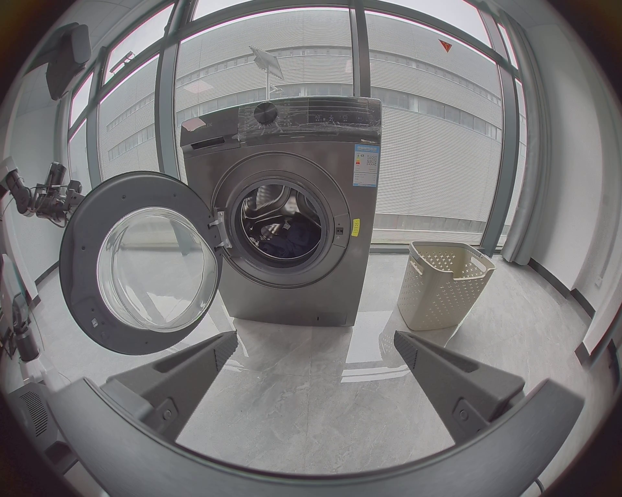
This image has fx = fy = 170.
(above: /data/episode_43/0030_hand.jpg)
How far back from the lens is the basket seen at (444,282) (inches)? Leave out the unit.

20.0

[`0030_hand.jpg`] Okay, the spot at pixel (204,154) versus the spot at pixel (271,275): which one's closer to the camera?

spot at pixel (204,154)

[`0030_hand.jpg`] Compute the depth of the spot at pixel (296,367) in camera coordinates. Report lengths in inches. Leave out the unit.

21.4

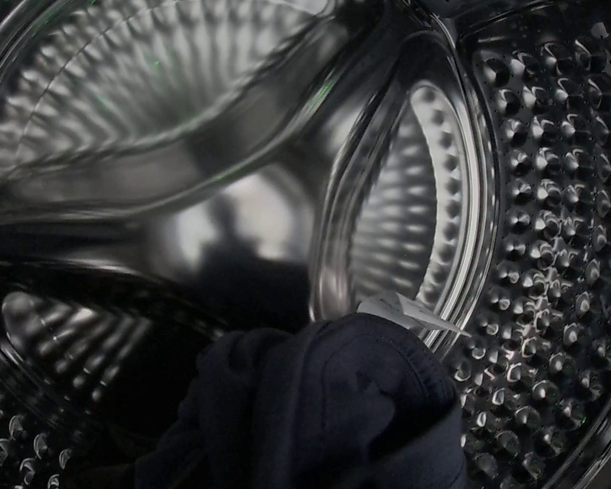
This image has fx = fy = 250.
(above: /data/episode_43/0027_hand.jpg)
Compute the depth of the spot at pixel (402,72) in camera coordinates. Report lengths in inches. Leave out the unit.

6.9

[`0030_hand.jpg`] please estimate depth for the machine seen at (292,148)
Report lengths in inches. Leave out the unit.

15.5

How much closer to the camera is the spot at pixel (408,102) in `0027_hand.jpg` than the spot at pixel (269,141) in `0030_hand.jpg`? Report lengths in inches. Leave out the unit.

7.7

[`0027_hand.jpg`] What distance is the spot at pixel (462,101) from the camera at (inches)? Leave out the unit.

8.3

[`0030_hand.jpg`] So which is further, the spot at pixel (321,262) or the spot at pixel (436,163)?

spot at pixel (436,163)

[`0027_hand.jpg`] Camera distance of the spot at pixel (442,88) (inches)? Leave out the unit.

8.0

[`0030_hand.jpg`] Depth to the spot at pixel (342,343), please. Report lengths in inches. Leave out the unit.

24.9

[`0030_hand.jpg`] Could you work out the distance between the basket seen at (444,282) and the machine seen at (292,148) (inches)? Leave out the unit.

26.3

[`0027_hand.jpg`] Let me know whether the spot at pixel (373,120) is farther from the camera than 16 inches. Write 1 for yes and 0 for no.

0

